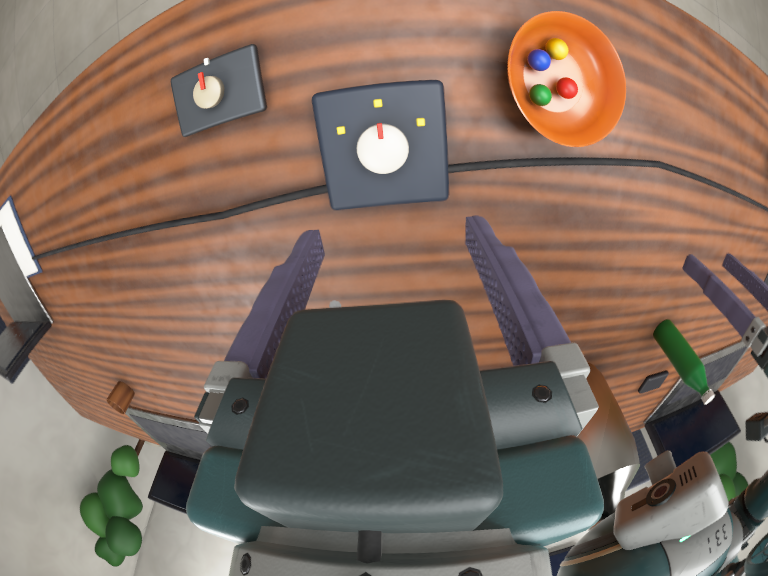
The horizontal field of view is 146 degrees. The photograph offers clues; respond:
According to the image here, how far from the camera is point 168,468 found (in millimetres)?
975

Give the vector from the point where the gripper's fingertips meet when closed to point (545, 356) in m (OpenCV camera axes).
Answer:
(0.040, 0.049, -0.092)

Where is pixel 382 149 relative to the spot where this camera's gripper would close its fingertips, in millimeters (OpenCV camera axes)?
(-7, -127, 150)

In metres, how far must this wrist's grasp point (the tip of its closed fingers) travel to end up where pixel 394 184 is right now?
0.22

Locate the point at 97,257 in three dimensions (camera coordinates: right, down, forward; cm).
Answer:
(-63.6, -6.8, 45.2)

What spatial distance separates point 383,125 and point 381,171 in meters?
0.06

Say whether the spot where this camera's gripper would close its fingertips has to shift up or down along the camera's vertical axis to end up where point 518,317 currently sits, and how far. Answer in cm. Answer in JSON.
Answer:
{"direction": "down", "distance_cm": 3.9}

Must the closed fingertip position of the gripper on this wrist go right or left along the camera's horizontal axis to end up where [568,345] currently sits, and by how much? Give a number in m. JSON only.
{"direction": "right", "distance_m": 0.048}

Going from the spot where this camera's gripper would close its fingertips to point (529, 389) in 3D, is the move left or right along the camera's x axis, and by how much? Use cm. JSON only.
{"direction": "right", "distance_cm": 2.6}

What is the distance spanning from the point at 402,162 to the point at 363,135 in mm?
55

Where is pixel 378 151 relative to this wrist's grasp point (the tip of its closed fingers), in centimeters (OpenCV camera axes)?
(-1.1, -12.5, 15.2)

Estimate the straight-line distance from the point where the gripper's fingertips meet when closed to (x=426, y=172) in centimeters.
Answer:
22.7

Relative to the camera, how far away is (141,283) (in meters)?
0.49

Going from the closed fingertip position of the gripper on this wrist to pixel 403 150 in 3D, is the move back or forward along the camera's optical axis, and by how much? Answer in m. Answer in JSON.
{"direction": "forward", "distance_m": 0.153}

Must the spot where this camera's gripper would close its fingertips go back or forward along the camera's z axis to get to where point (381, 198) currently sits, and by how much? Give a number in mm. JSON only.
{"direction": "forward", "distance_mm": 212}

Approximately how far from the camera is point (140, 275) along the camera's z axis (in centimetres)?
47.8

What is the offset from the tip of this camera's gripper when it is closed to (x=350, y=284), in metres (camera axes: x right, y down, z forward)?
(-0.059, 0.024, 0.314)

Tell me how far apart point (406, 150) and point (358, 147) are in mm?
55

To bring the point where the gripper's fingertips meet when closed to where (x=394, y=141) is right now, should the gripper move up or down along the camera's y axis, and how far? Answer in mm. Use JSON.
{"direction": "up", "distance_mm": 135}

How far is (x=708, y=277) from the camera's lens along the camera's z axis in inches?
6.06
